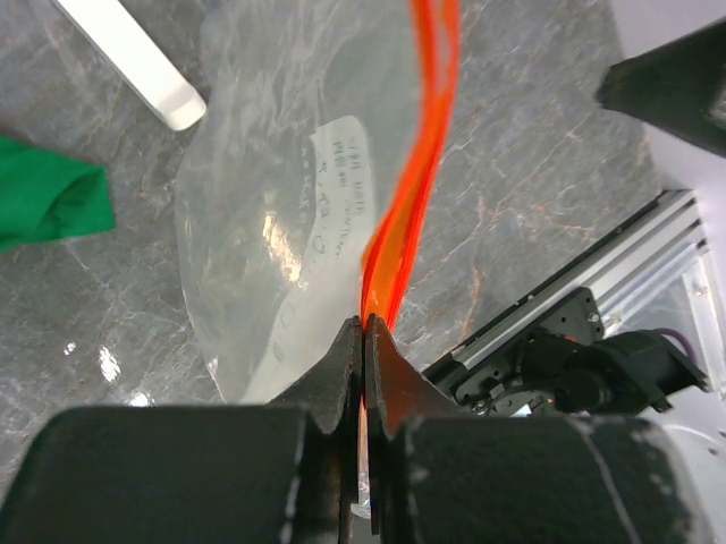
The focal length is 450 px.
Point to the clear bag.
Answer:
(267, 215)

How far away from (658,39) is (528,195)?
22.6 cm

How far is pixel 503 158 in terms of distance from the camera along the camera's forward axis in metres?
0.43

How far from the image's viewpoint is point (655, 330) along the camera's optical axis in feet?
1.82

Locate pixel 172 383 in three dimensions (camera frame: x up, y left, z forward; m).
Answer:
(-0.084, 0.150, 0.337)

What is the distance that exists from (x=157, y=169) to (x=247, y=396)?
0.19 m

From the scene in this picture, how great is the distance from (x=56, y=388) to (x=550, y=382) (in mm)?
397

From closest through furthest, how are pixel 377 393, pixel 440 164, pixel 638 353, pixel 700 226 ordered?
pixel 377 393
pixel 638 353
pixel 440 164
pixel 700 226

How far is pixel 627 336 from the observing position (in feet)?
1.21

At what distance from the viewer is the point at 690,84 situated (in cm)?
17.3

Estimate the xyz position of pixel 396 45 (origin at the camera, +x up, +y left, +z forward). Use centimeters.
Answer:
(19.5, -2.3, 37.7)

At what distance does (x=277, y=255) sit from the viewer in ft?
1.18

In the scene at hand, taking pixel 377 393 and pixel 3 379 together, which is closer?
pixel 377 393

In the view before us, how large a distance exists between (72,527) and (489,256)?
0.43 meters

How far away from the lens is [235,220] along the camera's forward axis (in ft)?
1.12

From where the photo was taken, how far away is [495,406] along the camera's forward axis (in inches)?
17.70

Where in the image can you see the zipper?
[411, 181]

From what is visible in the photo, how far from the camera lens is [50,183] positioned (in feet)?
0.89

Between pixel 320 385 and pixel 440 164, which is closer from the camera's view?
pixel 320 385
